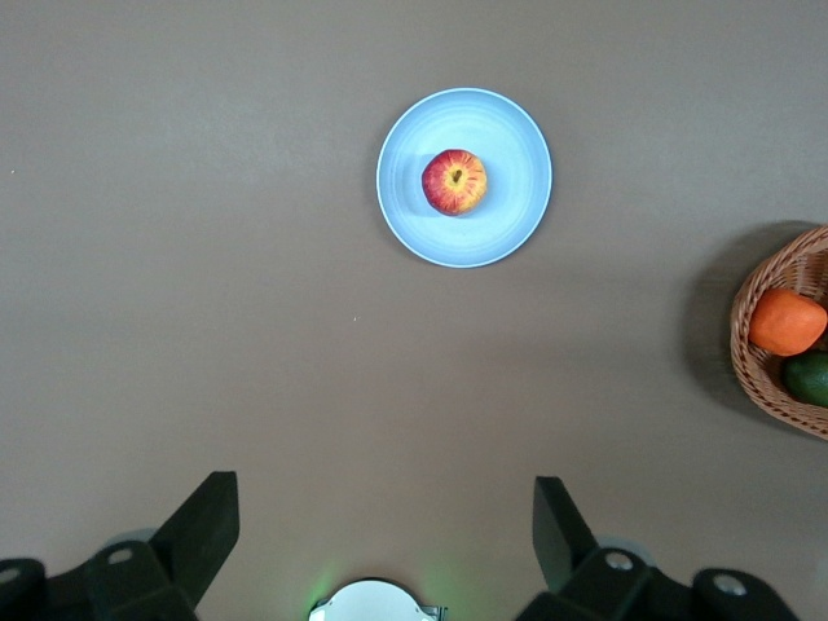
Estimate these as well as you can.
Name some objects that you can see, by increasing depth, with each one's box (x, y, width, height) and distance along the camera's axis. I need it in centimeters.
red apple: [422, 149, 66, 67], 53.3 cm
orange fruit: [748, 289, 80, 67], 54.5 cm
blue plate: [376, 88, 176, 180], 57.8 cm
brown wicker basket: [731, 225, 97, 215], 57.9 cm

